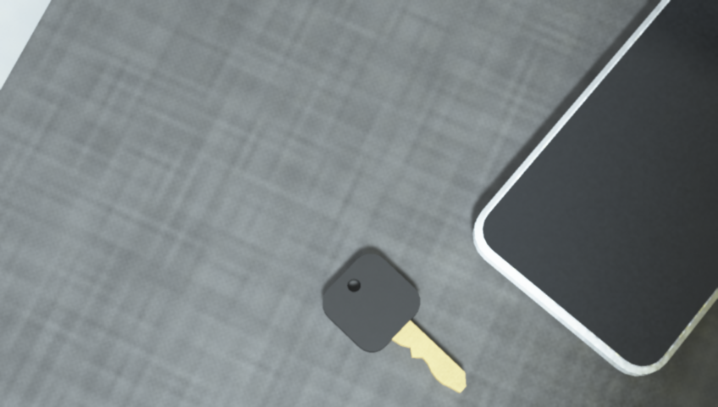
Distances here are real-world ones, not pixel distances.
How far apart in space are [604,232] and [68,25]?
17.6 centimetres

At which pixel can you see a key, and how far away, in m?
(385, 315), 0.358 m

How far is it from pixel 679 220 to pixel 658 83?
0.141ft

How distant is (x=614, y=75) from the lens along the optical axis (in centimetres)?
37.2

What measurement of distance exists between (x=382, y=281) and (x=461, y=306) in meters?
0.025

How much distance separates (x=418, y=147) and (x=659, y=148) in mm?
72

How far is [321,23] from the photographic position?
383mm

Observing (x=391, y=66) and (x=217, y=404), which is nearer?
(x=217, y=404)

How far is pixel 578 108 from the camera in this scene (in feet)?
1.213

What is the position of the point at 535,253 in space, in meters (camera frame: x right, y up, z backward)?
(0.052, -0.015, -0.359)

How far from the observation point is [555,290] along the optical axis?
1.168 ft

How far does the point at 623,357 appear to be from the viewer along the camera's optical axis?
35.2cm

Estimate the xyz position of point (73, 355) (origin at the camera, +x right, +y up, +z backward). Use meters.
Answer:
(-0.083, -0.044, -0.357)

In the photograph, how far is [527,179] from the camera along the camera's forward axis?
0.364 metres

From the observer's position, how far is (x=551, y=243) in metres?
0.359

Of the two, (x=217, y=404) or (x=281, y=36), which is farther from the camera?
(x=281, y=36)

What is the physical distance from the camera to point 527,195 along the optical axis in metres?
0.363
